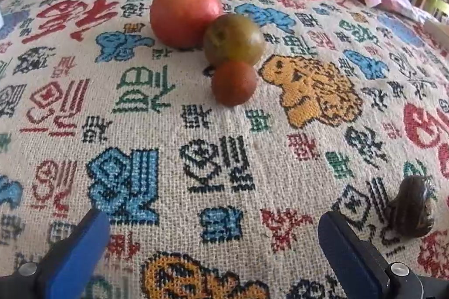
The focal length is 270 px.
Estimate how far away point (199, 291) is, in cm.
11.1
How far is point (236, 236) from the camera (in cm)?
13.0
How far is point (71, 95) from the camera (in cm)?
18.5
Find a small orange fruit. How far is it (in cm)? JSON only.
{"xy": [234, 83], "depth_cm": 17.2}
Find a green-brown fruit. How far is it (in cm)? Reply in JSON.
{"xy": [234, 40], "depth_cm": 18.6}
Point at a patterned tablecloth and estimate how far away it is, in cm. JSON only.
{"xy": [173, 154], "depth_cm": 16.0}
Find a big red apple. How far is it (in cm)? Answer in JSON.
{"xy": [185, 13], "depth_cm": 19.8}
